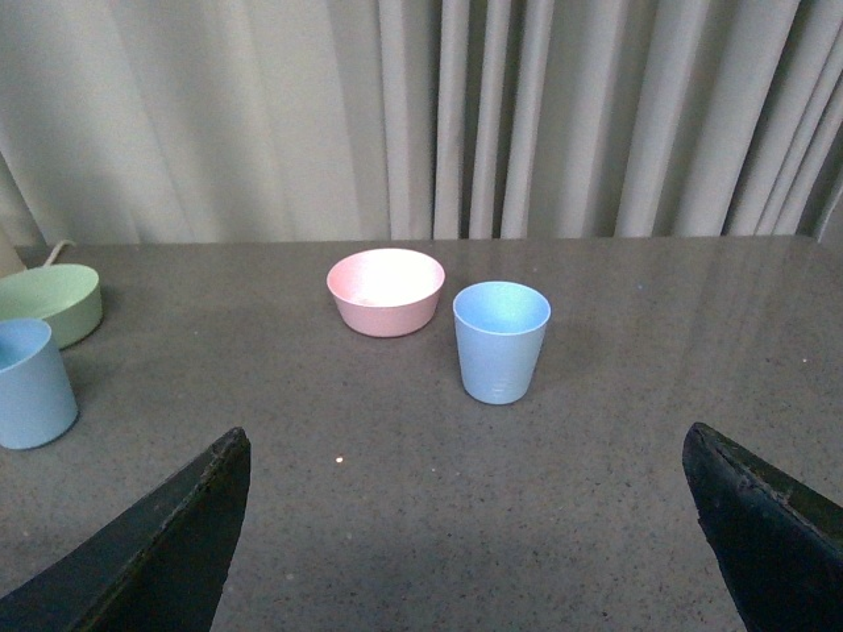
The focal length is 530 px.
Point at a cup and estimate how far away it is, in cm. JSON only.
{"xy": [502, 316], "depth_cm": 45.6}
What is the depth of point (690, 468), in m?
0.097
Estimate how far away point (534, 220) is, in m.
0.706
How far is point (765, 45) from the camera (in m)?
0.548
